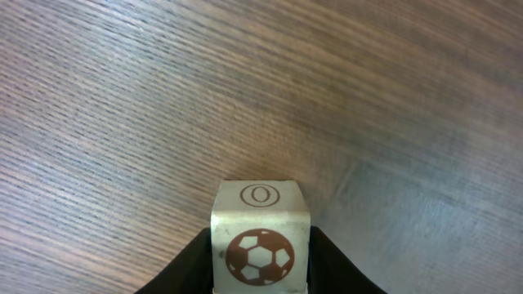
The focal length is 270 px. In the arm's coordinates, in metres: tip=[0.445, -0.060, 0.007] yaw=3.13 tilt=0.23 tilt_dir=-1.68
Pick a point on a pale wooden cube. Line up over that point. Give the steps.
Pale wooden cube: at (260, 217)
Going straight down, the gripper lands at: (259, 241)
Gap right in the image ≈ 0.000 m
Gap up in the image ≈ 0.016 m
Image right, in the arm's axes = (cos(yaw), sin(yaw)) = (cos(3.13), sin(3.13)) = (-1.000, 0.012)
Image up, in the arm's axes = (-sin(yaw), cos(yaw)) = (-0.012, -1.000)
Move = gap right · image right + gap up · image up = 0.000 · (-1.000, 0.012) + 0.016 · (-0.012, -1.000) = (0.000, -0.016) m
New position = tip + move = (0.445, -0.060) + (0.000, -0.016) = (0.445, -0.076) m
Length of the move = √(0.000² + (-0.016)²) = 0.016 m
Lined up before the move (within 0.02 m)? 0.016 < 0.02, so yes
